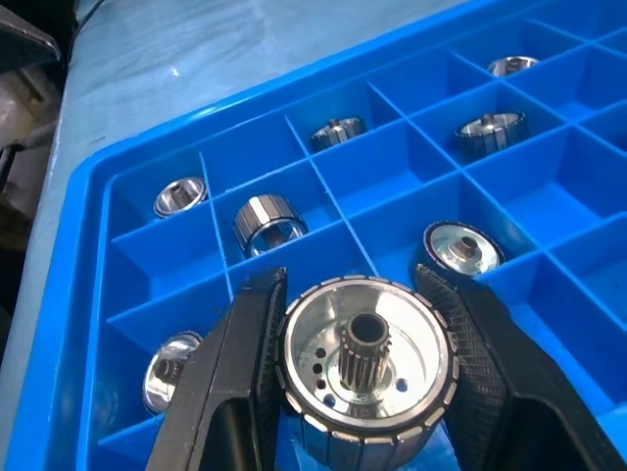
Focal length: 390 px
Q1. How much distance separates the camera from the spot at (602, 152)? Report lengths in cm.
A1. 16.1cm.

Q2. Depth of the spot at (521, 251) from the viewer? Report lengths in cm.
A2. 14.7cm.

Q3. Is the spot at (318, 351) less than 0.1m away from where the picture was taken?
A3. Yep.

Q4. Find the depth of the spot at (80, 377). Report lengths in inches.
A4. 5.1in.

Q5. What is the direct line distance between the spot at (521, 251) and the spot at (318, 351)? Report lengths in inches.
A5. 4.2in.

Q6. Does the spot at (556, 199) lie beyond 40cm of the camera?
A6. Nope.

